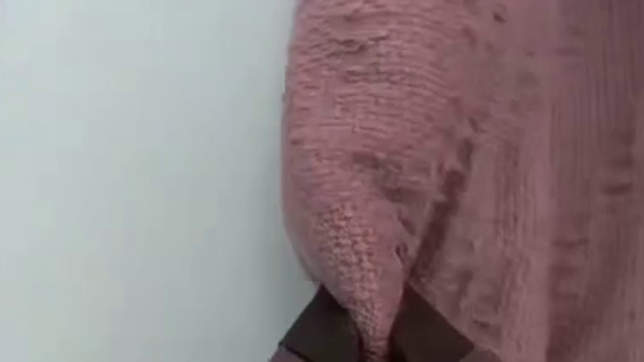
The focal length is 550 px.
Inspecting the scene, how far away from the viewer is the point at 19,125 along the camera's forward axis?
0.15m

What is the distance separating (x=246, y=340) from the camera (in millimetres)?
125

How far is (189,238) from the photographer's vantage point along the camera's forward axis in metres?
0.14

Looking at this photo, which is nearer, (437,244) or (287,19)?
(437,244)

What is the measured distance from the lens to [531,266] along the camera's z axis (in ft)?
0.39

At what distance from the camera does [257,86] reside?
14.9 centimetres

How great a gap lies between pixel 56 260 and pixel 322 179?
0.08 m

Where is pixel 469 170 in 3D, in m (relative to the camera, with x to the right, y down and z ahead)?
(0.032, -0.002, 0.120)

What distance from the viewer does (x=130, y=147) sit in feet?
0.48

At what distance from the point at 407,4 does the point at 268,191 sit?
5.5 centimetres

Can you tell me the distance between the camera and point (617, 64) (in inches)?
5.47

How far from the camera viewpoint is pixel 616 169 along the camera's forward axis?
0.13 metres

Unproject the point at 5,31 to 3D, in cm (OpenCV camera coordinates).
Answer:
(-9.8, -4.6, 16.7)

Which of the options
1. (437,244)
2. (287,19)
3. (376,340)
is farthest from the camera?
(287,19)

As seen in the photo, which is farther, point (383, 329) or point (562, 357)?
point (562, 357)

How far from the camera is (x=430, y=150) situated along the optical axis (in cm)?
11.0

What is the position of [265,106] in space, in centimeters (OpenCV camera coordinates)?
(-1.5, -1.9, 14.6)

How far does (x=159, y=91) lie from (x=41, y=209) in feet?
0.15

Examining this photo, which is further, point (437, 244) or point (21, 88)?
point (21, 88)

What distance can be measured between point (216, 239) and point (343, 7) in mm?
62

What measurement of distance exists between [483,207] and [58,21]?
0.445 feet

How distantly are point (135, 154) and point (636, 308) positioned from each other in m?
0.13

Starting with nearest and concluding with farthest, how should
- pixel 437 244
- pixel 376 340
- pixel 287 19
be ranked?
pixel 376 340
pixel 437 244
pixel 287 19
